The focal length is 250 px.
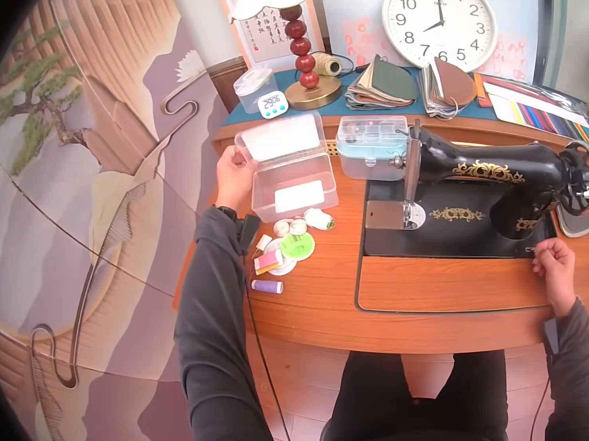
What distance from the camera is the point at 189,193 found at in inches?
41.02

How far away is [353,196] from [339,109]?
0.696 feet

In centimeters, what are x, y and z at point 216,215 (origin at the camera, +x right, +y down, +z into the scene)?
(-12.7, -0.8, 38.4)

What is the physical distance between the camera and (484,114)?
37.6 cm

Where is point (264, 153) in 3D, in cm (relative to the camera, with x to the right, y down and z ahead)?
(-6.7, -14.2, 50.7)

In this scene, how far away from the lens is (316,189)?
20.45 inches

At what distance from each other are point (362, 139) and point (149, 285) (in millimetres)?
937

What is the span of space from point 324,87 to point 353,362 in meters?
0.69

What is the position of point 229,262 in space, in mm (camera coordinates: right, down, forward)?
(-102, 63, 367)

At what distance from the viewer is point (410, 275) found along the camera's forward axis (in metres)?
0.37

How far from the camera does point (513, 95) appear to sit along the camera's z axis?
1.198 ft

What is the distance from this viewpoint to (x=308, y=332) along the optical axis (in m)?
0.37

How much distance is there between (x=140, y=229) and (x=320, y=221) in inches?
30.05

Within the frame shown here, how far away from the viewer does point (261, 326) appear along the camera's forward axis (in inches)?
15.67

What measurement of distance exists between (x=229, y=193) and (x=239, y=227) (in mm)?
64

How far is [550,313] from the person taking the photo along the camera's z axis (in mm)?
218

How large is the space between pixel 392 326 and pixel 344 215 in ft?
0.75

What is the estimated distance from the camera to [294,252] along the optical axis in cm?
44.3
